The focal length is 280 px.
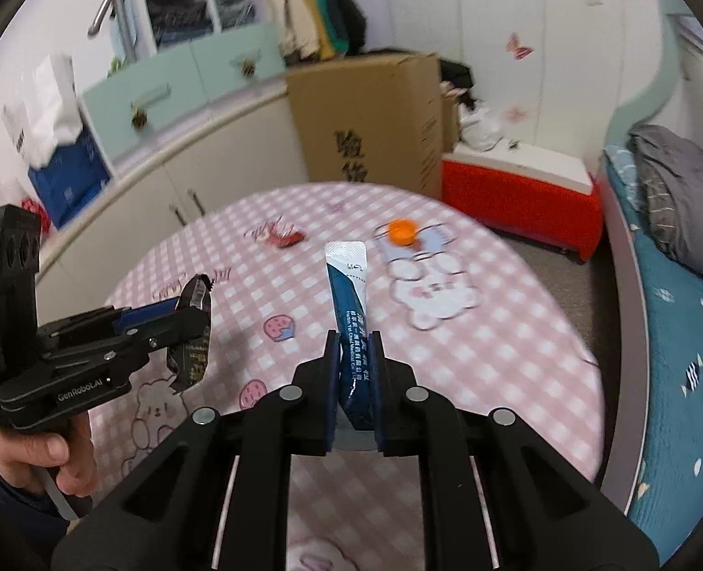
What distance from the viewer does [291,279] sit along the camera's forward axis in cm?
27.5

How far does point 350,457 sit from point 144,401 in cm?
20.2

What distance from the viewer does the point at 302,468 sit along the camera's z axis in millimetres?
159

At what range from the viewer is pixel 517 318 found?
0.201m

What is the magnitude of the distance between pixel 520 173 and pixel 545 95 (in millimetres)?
459

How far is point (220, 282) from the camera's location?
29.0 centimetres

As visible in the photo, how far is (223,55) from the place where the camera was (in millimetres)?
621

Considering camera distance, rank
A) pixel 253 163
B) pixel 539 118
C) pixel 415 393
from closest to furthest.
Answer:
pixel 415 393
pixel 253 163
pixel 539 118

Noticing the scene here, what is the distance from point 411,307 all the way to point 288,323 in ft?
0.346

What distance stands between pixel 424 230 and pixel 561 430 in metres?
0.232

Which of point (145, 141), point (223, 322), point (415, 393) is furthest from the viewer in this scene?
point (145, 141)

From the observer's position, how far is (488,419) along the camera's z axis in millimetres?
69

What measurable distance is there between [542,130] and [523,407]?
4.650 ft

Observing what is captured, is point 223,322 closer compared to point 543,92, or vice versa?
point 223,322

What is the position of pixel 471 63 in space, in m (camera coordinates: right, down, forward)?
(0.560, -1.030, 0.927)

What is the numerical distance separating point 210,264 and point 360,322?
0.853 feet

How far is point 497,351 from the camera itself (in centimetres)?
18.9

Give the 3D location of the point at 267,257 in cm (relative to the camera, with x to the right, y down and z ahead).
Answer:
(-9.4, -3.1, 30.5)

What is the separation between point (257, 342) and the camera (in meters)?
0.233

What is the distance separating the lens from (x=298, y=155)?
3.246 ft

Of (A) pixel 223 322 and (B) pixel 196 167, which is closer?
(A) pixel 223 322

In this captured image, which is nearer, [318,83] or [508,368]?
[508,368]

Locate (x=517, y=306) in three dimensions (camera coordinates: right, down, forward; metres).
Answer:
(0.139, 0.019, 0.208)
